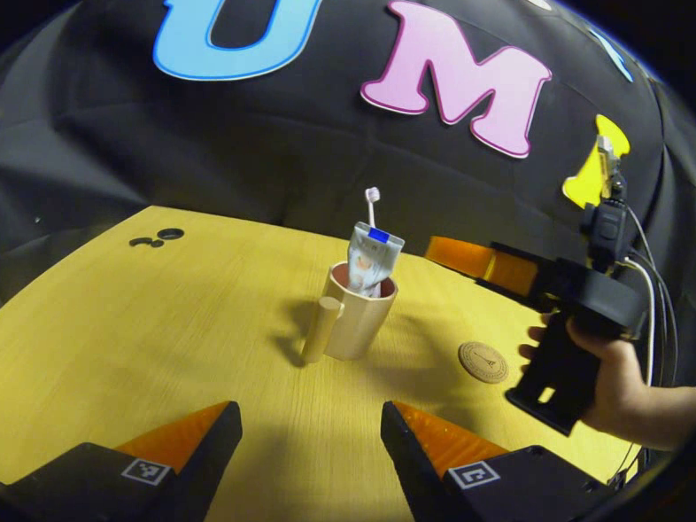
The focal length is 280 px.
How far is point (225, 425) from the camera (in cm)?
11.6
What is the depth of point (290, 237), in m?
0.58
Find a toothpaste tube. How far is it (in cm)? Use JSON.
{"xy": [372, 260], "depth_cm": 26.6}
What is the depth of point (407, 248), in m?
0.62
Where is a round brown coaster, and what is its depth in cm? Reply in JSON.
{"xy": [482, 362], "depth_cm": 35.1}
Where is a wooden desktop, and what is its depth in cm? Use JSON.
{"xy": [148, 346], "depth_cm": 26.9}
